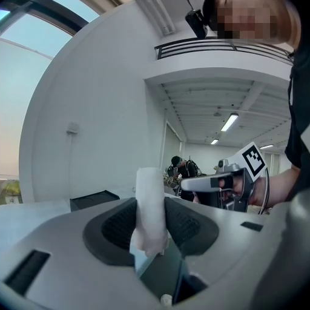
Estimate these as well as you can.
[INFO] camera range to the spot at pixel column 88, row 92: 24 in
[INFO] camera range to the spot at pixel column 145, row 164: 67 in
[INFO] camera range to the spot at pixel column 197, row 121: 131 in
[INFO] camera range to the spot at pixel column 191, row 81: 61 in
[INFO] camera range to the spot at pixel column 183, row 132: 186 in
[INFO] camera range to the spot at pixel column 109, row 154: 37 in
